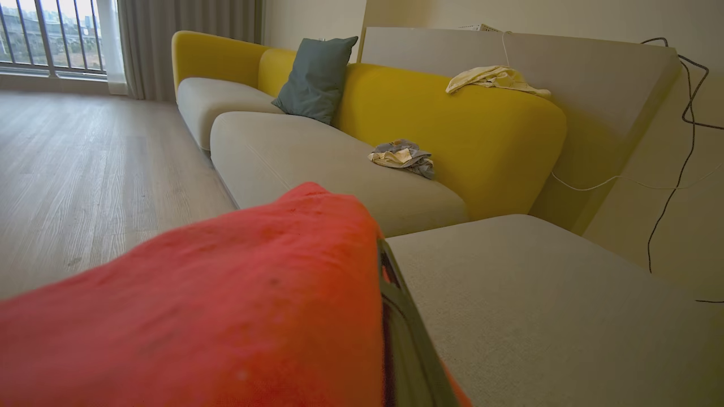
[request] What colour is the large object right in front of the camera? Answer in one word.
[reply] Red
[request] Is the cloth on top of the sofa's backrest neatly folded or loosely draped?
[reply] The cloth is loosely draped over the top of the backrest.
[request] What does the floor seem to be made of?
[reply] The floor seems to be made of wood or wood-look planks.
[request] Please determine how far apart the spot at (655, 100) and the large grey fabric-upholstered seat located at (537, 293) are.
[reply] Straight line: 762 millimeters.
